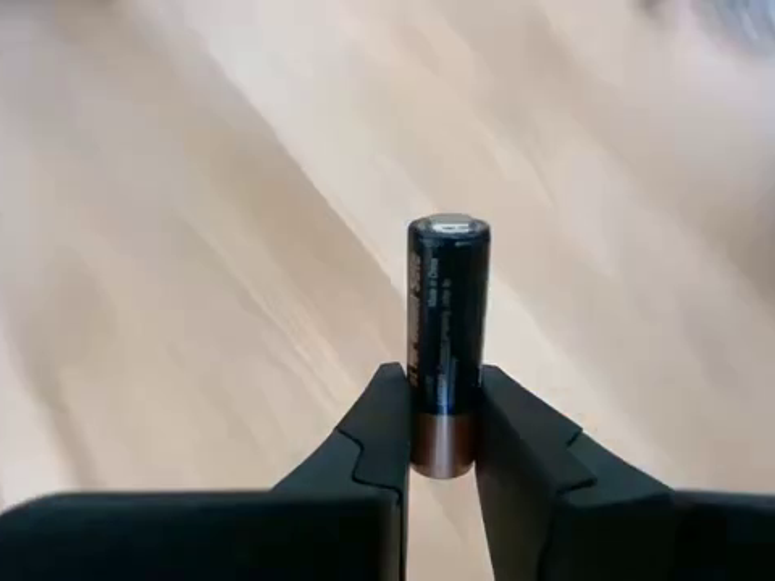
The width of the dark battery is 0.012 metres.
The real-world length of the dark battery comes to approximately 0.046 metres.
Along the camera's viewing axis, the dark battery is 0.086 metres out.
